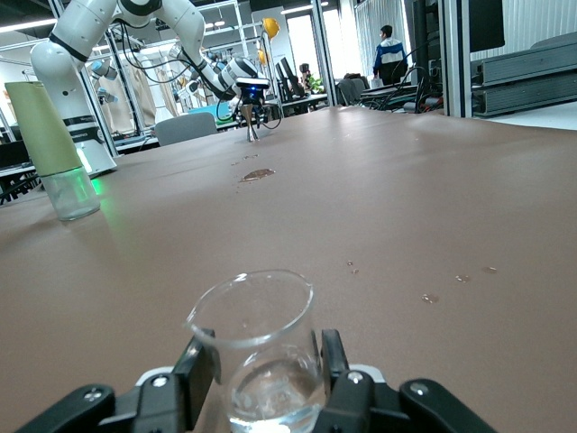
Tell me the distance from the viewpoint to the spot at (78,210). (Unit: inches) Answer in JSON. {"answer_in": 24.3}
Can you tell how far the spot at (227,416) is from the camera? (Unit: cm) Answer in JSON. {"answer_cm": 15.6}
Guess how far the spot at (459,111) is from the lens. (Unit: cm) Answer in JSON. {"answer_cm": 70.3}
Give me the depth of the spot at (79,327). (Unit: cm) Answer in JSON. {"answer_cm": 26.6}
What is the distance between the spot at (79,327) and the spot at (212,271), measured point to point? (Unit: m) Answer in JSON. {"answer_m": 0.109}
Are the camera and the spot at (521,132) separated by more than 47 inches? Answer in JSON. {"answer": false}
